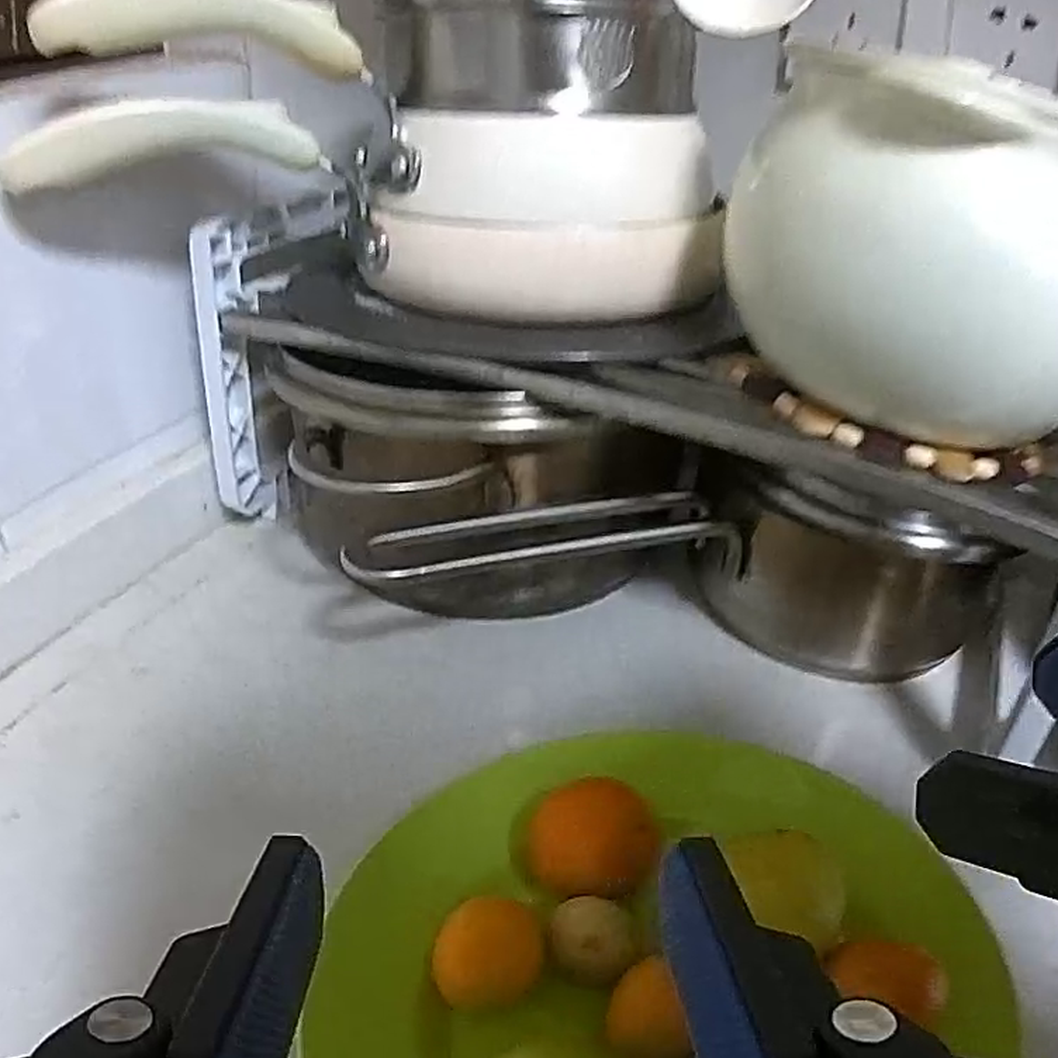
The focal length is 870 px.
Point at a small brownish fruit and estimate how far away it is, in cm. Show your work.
Position in the image: (590, 936)
Endpoints: (551, 955), (635, 926)
Size in the image = sqrt((635 - 551)^2 + (955 - 926)^2) = 89 px
Physical size: about 2.6 cm
Depth = focal length * physical size / size in the image = 870 * 2.6 / 89 = 25.4 cm
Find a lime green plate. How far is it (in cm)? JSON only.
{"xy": [891, 833], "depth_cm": 27.7}
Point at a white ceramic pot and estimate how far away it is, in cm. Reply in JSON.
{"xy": [925, 275], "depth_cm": 22.0}
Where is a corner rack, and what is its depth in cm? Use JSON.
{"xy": [830, 448], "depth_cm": 27.1}
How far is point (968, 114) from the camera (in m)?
0.19
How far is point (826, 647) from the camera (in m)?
0.36
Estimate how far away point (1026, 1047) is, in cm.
22.6
